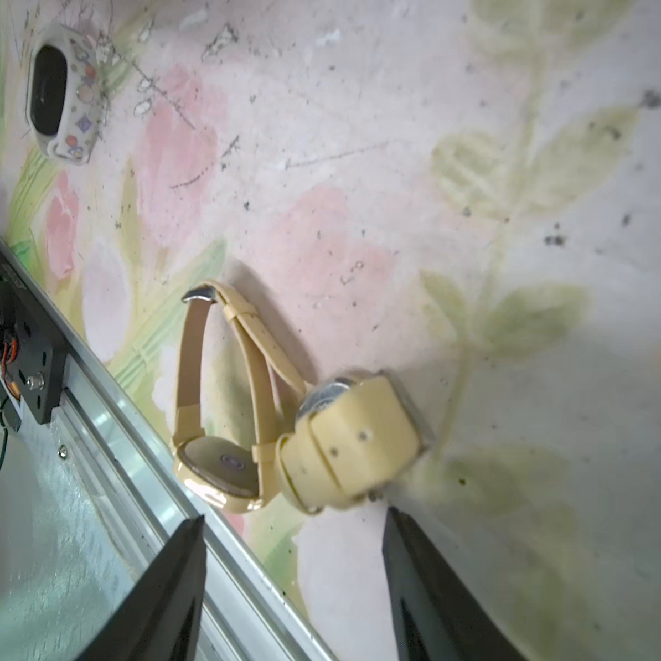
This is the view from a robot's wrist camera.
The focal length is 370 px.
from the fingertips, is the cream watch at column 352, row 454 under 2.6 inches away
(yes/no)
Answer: yes
